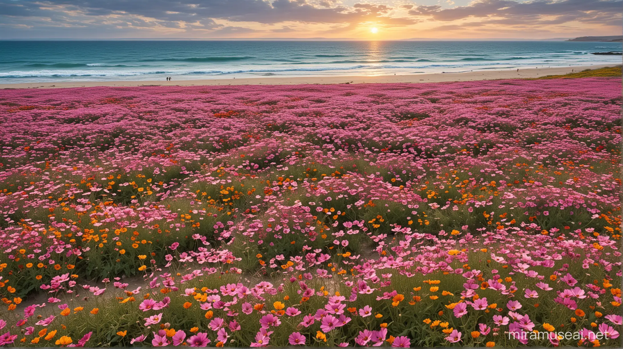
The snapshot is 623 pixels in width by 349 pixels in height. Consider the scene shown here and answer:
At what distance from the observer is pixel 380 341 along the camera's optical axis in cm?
223

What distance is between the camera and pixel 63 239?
4469 millimetres

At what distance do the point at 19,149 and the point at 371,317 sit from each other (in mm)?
10524

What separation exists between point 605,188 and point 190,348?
21.0ft

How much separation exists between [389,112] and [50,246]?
38.9 feet

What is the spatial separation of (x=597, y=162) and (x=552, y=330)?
6.84m

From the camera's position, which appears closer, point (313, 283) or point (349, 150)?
point (313, 283)

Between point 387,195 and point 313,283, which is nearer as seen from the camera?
point 313,283

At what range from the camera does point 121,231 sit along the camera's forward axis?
4.43 metres

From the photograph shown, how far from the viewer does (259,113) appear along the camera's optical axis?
14.2 meters

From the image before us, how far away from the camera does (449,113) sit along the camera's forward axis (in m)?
12.9

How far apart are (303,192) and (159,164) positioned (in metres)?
3.70

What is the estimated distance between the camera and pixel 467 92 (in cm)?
1980

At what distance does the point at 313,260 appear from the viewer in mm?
3445

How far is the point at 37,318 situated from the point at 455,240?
4460mm

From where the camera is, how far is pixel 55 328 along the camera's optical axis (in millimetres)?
2764

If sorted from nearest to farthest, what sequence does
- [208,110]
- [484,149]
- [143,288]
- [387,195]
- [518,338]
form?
[518,338]
[143,288]
[387,195]
[484,149]
[208,110]

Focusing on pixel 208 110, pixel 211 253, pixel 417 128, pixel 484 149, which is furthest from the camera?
pixel 208 110

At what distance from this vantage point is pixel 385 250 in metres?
4.29

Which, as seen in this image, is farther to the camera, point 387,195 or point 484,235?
point 387,195

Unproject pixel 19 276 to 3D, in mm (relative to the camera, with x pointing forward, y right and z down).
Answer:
(3963, -3441, 1197)

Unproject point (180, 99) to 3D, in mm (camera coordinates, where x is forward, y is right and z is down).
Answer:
(18391, -7162, -4123)

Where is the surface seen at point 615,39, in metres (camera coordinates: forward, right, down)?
(5.53, 4.99, -2.22)
